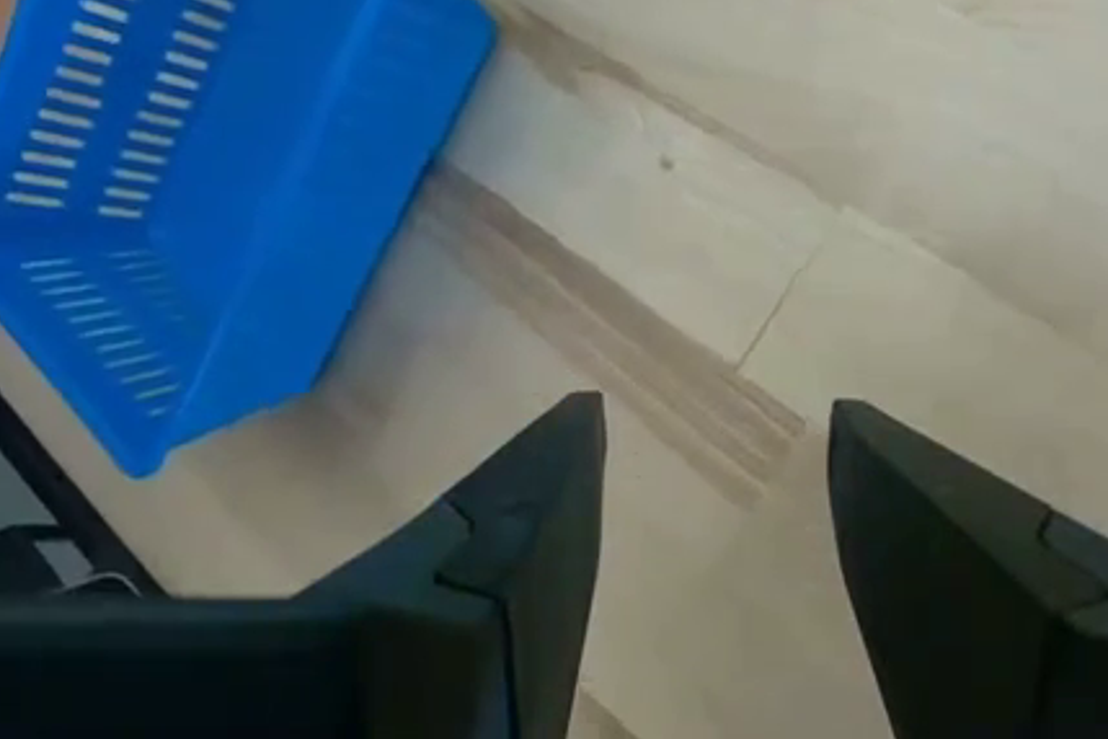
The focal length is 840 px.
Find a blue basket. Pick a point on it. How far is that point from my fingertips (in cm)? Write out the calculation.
Where the fingertips would meet: at (723, 427), depth ≈ 10.9 cm
Blue basket: at (246, 47), depth ≈ 26.2 cm
Ahead = object depth - fingertip depth = 26.2 - 10.9 = 15.3 cm
Right of the fingertips ≈ -13.6 cm
Down from the fingertips ≈ -9.3 cm
Straight-line distance = √(ahead² + right² + down²) = √(15.3² + (-13.6)² + (-9.3)²) = 22.5 cm
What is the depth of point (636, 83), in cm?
21.0
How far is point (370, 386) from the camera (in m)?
0.245
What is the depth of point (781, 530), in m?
0.194
